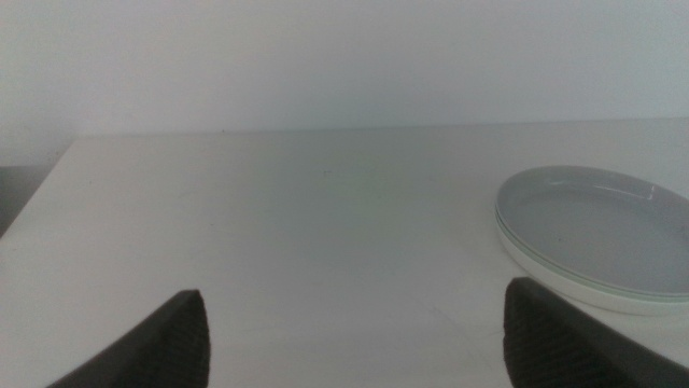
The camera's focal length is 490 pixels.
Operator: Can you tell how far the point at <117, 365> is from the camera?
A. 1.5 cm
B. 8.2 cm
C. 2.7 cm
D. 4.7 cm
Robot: B. 8.2 cm
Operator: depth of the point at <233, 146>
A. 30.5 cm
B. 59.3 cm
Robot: B. 59.3 cm
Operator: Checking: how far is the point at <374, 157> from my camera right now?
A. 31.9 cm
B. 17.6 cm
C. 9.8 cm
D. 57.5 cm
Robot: D. 57.5 cm
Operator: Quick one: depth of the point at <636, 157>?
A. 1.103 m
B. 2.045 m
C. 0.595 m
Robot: C. 0.595 m
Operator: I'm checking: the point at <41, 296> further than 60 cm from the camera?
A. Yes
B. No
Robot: B. No
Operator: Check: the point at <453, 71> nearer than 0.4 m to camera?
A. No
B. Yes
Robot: A. No
